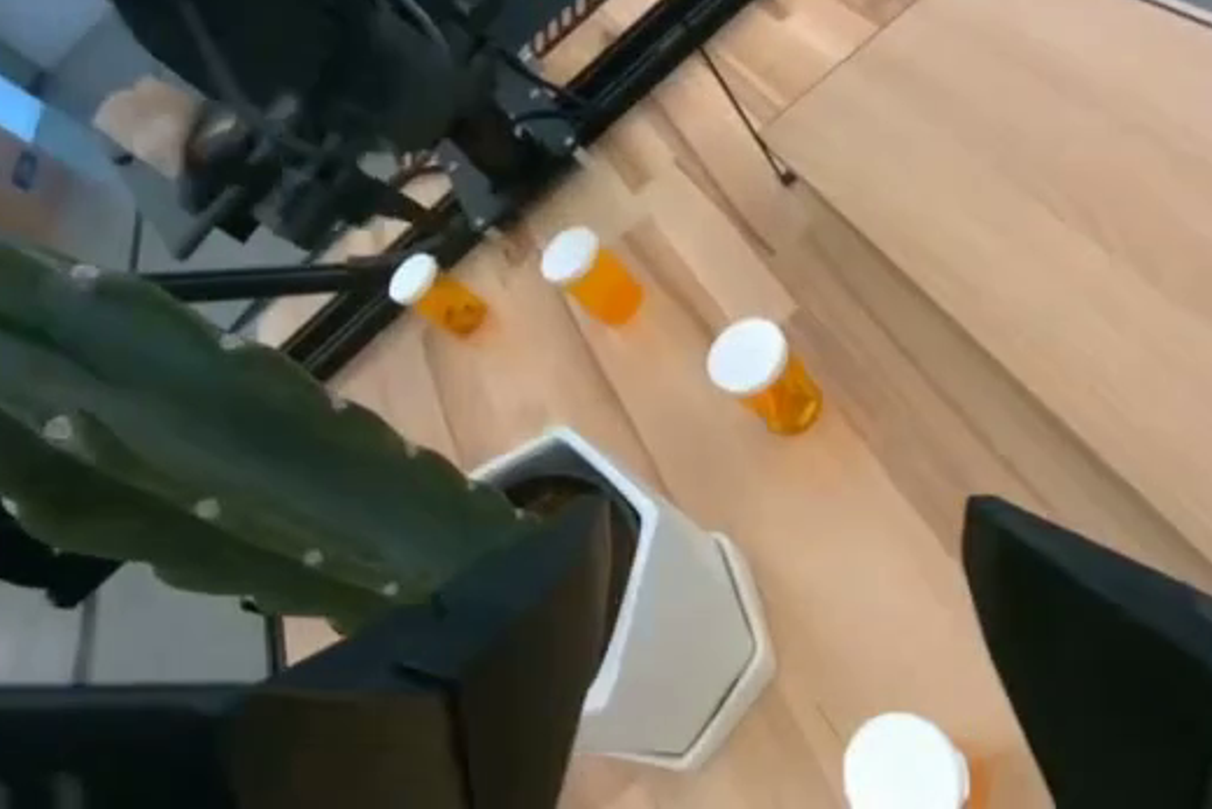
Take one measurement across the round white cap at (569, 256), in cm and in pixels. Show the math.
Real size: about 4.4 cm
Opposite edges: (547, 279), (593, 233)
Apparent size = sqrt((593 - 547)^2 + (279 - 233)^2) = 65 px
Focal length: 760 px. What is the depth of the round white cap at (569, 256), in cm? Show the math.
Distance from the camera = focal length * real size / apparent size = 760 * 4.4 / 65 = 51.4 cm
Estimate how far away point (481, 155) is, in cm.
65.3
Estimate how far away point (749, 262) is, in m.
0.527
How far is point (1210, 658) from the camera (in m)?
0.061
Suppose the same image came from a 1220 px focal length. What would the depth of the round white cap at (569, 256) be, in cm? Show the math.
Distance from the camera = focal length * real size / apparent size = 1220 * 4.4 / 65 = 82.6 cm
